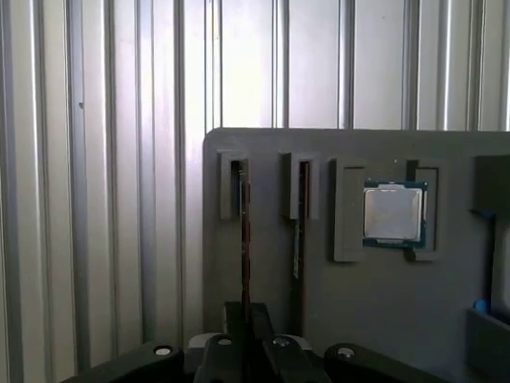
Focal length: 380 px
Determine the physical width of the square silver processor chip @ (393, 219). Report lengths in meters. 0.032 meters.
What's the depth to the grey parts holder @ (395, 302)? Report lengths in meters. 0.223 meters.
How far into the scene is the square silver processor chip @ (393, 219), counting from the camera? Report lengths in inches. 8.3 inches.
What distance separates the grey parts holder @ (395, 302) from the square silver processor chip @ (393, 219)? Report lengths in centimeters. 5.2 centimeters.
